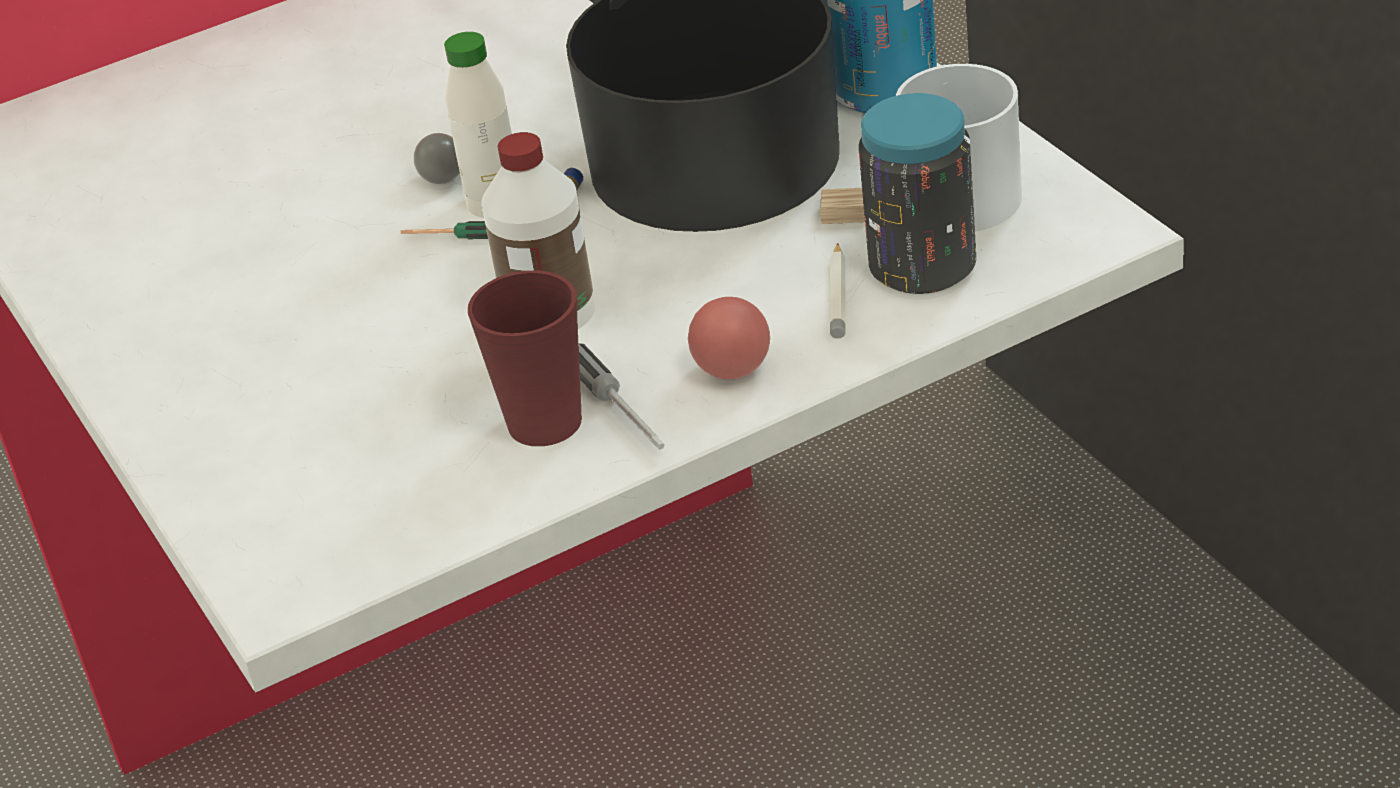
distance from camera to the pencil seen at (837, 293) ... 1.82m
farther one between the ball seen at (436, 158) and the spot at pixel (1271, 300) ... the spot at pixel (1271, 300)
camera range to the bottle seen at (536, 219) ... 1.78m
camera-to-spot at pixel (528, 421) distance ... 1.72m
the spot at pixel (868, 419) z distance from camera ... 2.95m
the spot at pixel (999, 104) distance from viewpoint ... 1.89m
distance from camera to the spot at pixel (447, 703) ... 2.66m
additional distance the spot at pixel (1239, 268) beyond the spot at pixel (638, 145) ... 0.55m
